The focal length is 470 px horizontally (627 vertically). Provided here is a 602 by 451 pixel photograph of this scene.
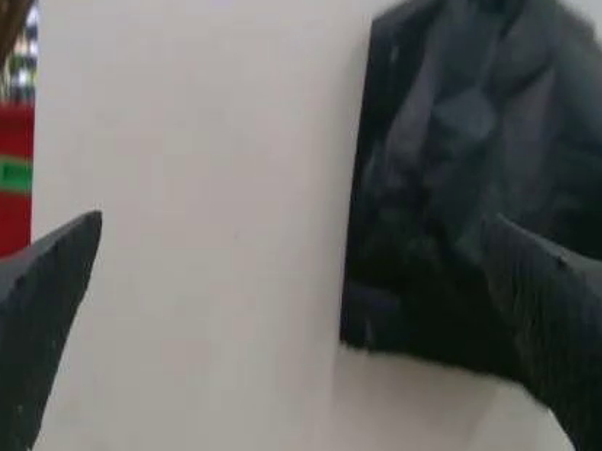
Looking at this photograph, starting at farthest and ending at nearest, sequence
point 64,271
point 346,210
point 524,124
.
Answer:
point 346,210, point 524,124, point 64,271

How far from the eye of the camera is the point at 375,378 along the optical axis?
2.090ft

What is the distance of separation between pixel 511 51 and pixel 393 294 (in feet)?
0.789

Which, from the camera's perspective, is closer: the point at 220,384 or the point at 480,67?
the point at 480,67

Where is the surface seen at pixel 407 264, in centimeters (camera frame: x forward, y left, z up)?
(55.3, -12.1, -3.3)

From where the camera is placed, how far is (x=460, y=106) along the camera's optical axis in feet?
1.787

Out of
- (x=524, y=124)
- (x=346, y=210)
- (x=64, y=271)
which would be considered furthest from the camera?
(x=346, y=210)

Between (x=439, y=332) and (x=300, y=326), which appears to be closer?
(x=439, y=332)

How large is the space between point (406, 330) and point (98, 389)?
0.408m

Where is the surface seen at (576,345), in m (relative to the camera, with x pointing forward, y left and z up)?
(0.096, -0.053, -0.017)

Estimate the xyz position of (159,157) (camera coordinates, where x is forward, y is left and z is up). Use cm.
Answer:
(59.1, 18.2, 6.5)

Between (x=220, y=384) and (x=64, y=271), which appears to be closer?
(x=64, y=271)

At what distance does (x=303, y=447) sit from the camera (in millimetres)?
641

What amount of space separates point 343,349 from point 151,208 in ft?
0.942

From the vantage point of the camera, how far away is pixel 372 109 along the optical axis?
57.0 cm

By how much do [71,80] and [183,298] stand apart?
0.835 ft

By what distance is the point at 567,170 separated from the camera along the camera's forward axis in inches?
19.93

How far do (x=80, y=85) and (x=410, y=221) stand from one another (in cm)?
42.5

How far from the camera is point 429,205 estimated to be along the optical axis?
1.772ft

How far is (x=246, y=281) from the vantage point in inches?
24.16

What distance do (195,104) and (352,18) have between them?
21.1 centimetres

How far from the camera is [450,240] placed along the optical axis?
0.530 m

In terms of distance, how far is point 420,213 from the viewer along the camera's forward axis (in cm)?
54.4
